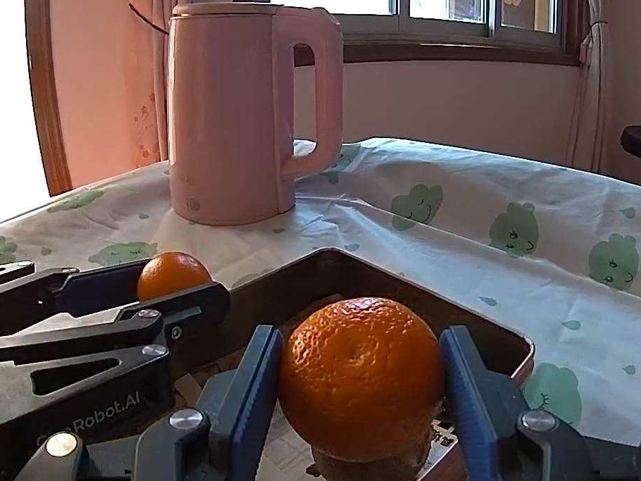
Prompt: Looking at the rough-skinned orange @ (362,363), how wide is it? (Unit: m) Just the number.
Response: 0.041

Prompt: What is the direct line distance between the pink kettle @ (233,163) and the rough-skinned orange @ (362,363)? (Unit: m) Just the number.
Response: 0.333

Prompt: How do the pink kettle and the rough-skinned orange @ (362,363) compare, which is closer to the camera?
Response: rough-skinned orange

